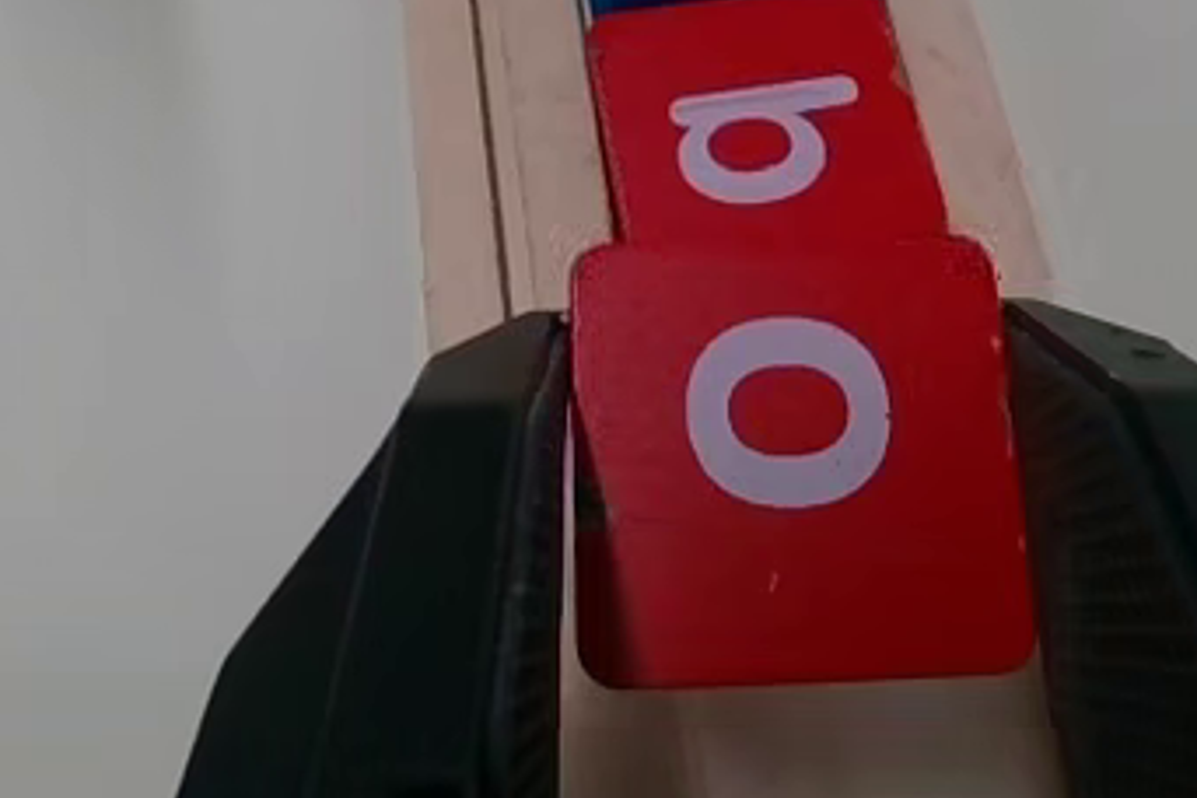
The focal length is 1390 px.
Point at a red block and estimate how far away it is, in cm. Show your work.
Pixel: (789, 414)
Endpoints: (582, 468), (1012, 458)
Apparent size = √((1012 − 582)² + (468 − 458)²) = 430 px
Actual size ≈ 2.8 cm
Distance from the camera = focal length × actual size ÷ apparent size = 1390 × 2.8 ÷ 430 = 9.1 cm
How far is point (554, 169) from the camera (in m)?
0.133
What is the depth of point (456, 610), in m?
0.066
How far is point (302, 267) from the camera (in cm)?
13.8
